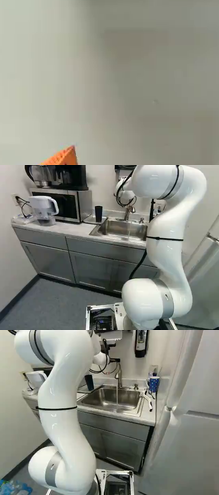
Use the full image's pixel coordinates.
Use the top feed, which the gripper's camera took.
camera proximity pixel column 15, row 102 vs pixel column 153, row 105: pixel column 153, row 105
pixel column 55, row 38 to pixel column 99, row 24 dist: 7 centimetres
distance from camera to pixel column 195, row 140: 25 centimetres
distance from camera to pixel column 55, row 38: 28 centimetres
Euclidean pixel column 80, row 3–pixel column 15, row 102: 20 centimetres
